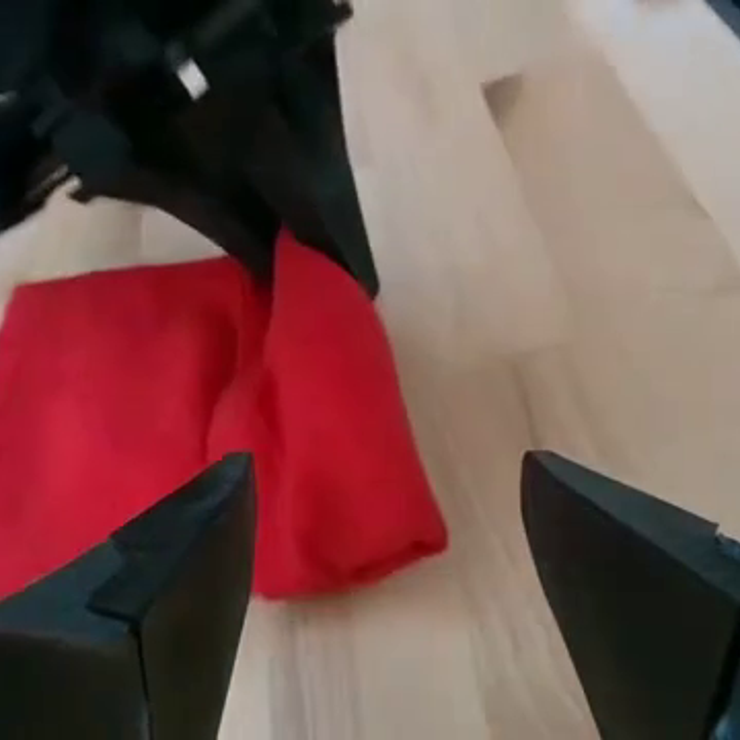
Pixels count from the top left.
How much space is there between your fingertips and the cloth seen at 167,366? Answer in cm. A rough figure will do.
Approximately 13 centimeters.

